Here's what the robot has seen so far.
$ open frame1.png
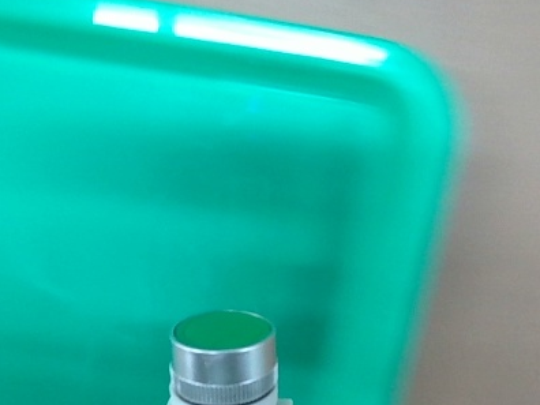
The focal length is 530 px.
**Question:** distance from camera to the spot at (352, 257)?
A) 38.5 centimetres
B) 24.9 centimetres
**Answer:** B)

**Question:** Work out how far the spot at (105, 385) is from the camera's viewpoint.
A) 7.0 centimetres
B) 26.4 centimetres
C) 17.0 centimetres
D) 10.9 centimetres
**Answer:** B)

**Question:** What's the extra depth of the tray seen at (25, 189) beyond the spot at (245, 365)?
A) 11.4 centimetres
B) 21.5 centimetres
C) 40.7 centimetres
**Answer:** A)

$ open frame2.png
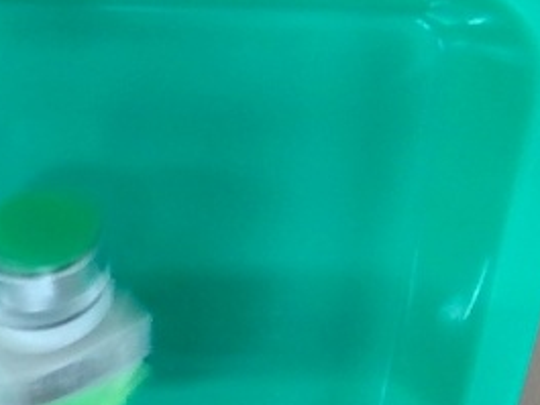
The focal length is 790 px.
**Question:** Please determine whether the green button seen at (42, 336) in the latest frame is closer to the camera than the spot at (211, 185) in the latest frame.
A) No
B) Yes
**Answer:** B)

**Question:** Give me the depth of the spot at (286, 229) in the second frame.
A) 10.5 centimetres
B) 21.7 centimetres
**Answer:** B)

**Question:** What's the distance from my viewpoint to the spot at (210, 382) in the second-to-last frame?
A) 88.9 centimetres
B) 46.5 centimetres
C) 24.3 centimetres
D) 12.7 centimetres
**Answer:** D)

